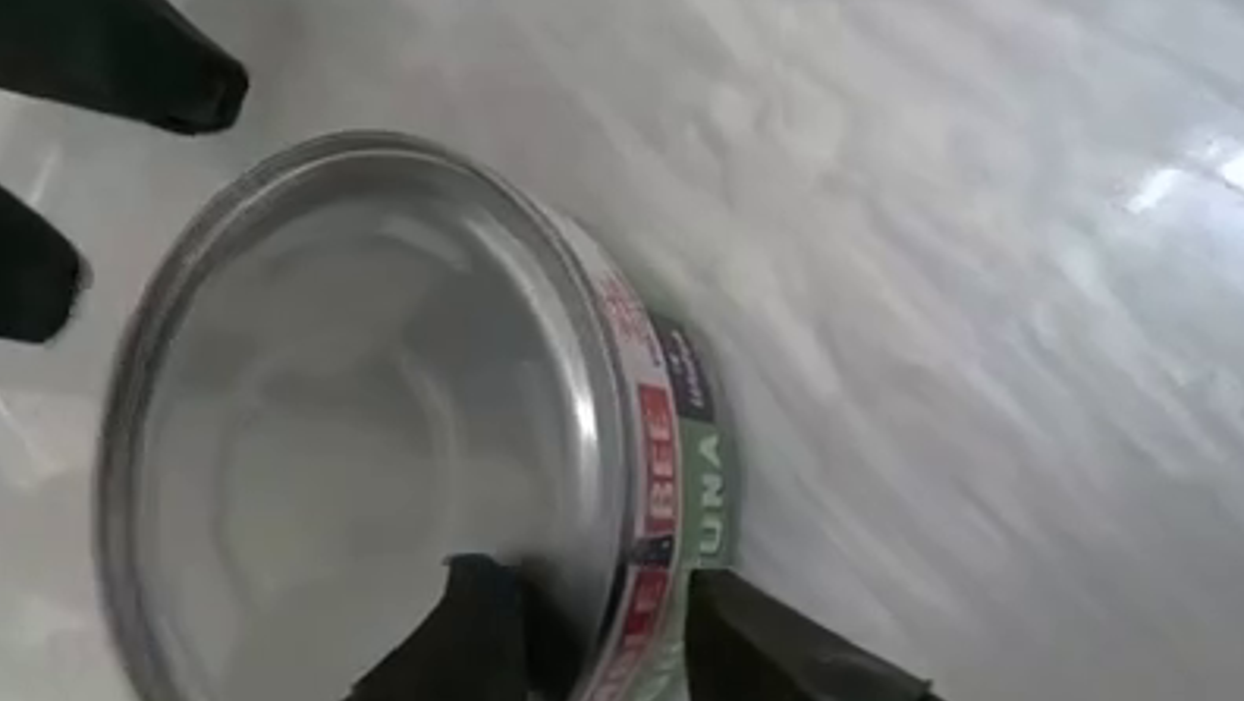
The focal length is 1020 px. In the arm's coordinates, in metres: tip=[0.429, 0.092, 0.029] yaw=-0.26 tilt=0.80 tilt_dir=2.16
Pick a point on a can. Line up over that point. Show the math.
Can: at (409, 394)
Spot straight below the gripper: (606, 603)
Offset right in the image ≈ -0.018 m
Offset up in the image ≈ 0.023 m
Image right, in the arm's axes = (cos(yaw), sin(yaw)) = (cos(-0.26), sin(-0.26)) = (0.966, -0.257)
Image up, in the arm's axes = (-sin(yaw), cos(yaw)) = (0.257, 0.966)
Move = offset right · image right + offset up · image up = -0.018 · (0.966, -0.257) + 0.023 · (0.257, 0.966) = (-0.011, 0.027) m
Target = tip + move = (0.429, 0.092) + (-0.011, 0.027) = (0.418, 0.119) m
Length of the move = √((-0.011)² + 0.027²) = 0.029 m
Lined up before moving (within 0.02 m)? 0.029 ≥ 0.02, so no
